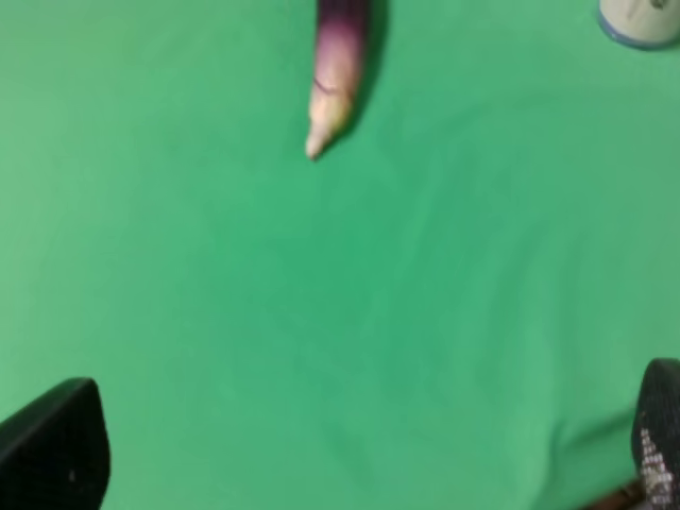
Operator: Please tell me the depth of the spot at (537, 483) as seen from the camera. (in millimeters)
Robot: 332
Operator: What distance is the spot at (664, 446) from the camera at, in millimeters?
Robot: 113
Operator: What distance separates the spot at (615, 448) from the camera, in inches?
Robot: 13.8
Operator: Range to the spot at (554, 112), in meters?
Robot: 0.450
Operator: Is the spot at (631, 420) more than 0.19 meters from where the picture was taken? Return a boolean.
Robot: true
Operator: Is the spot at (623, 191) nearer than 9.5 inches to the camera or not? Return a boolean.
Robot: false
